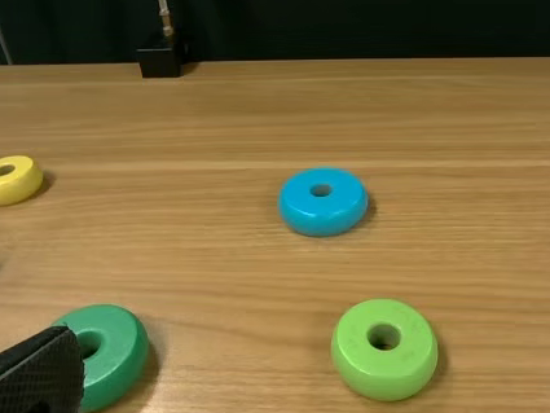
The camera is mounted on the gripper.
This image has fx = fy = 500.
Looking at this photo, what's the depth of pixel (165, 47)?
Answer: 57.8 cm
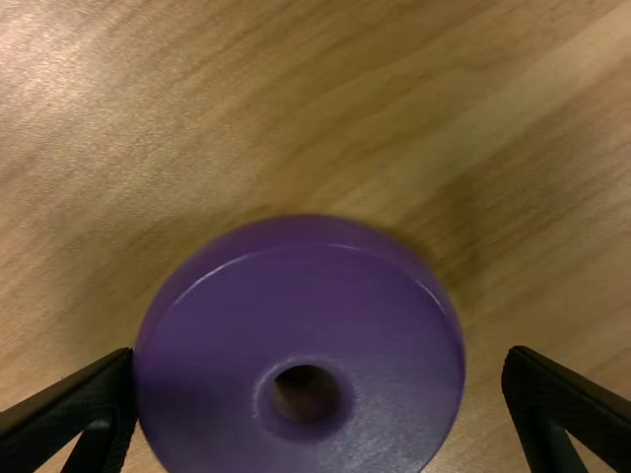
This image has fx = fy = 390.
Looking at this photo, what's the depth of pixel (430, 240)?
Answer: 10.0 cm
